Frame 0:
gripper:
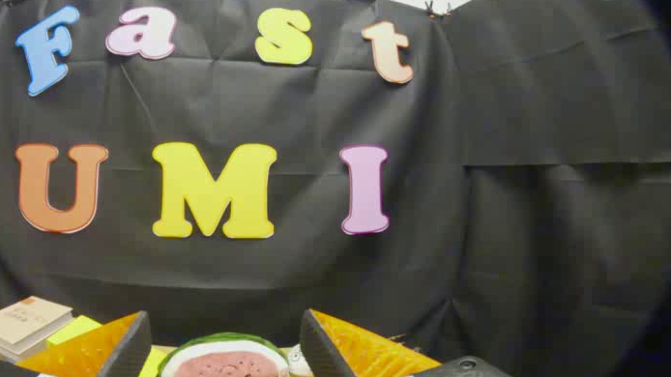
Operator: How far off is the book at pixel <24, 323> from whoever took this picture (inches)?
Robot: 15.1 inches
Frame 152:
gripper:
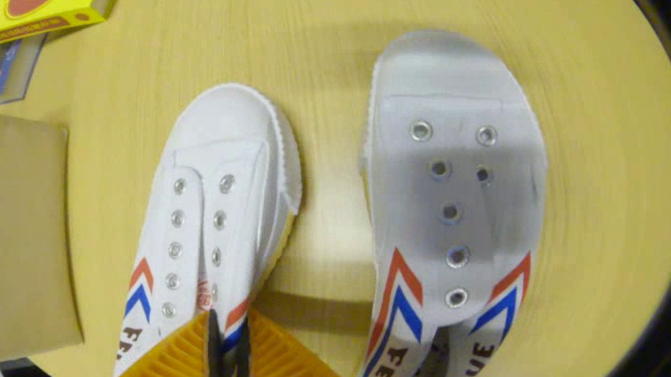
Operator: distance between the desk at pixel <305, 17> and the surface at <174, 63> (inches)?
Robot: 4.4 inches
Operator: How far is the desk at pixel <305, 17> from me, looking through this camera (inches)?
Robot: 7.4 inches
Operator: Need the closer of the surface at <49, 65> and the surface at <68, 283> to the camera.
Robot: the surface at <68, 283>
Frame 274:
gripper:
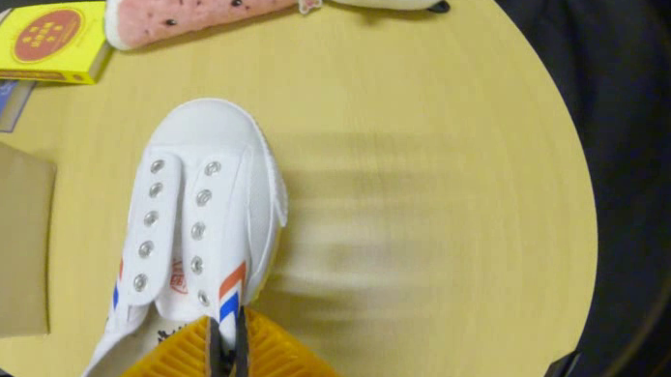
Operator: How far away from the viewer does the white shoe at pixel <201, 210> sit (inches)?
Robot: 5.6 inches
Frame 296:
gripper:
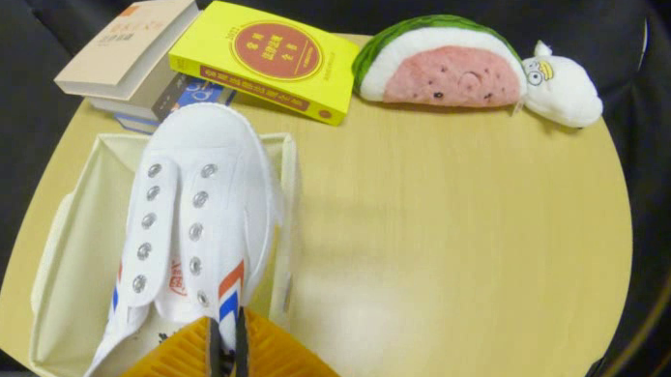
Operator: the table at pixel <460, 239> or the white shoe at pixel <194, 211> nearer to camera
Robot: the white shoe
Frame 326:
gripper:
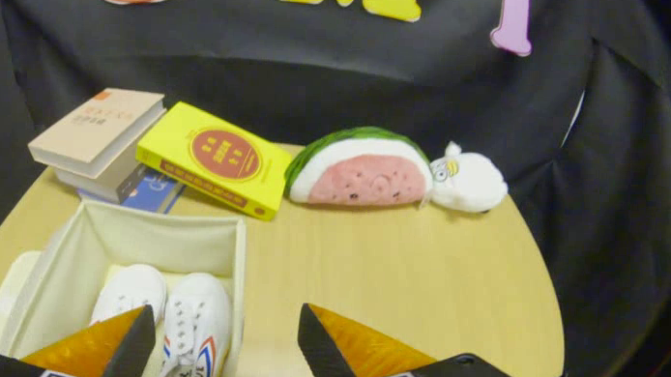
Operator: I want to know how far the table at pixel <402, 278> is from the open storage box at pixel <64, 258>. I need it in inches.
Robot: 19.2 inches
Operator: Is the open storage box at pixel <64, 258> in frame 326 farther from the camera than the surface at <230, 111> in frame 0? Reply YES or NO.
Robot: NO
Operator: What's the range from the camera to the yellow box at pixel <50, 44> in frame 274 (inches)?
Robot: 10.7 inches
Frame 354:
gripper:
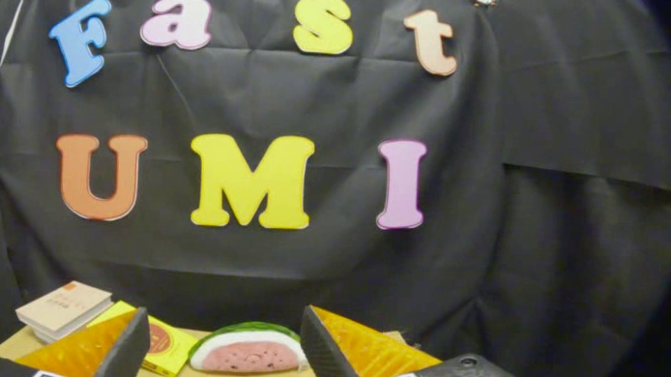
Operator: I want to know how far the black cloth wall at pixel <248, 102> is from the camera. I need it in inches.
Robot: 33.7 inches
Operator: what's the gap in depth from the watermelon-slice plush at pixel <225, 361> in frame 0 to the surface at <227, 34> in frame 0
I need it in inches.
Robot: 11.9 inches
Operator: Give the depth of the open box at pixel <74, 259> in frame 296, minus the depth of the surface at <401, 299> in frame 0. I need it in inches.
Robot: -31.9 inches
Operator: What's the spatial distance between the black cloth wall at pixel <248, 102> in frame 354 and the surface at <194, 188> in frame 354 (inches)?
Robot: 12.9 inches
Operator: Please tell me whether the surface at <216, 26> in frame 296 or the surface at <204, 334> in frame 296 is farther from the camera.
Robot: the surface at <216, 26> in frame 296
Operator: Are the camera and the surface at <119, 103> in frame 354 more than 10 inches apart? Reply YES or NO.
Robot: YES
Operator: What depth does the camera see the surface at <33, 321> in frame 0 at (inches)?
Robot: 16.1 inches
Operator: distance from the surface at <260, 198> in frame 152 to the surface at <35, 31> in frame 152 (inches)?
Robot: 15.5 inches
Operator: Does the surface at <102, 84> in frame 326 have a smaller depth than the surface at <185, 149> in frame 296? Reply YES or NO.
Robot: NO
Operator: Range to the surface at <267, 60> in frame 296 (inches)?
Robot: 15.9 inches
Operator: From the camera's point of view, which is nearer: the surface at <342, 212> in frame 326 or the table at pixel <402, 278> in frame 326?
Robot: the table at pixel <402, 278> in frame 326
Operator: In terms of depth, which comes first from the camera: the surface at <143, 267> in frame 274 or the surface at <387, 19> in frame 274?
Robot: the surface at <143, 267> in frame 274
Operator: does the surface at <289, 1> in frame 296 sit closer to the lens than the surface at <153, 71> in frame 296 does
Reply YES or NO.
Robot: NO
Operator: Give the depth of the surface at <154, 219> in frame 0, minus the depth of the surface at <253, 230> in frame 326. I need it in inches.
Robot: 9.2 inches
